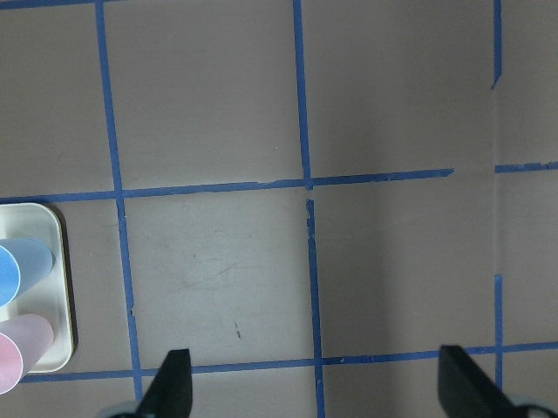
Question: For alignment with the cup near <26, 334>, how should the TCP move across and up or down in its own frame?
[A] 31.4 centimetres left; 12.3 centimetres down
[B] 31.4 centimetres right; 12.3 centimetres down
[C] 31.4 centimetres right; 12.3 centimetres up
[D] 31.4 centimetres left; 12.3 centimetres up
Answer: A

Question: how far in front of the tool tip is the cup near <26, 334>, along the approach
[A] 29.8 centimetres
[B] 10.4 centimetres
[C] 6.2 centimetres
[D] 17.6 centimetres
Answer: A

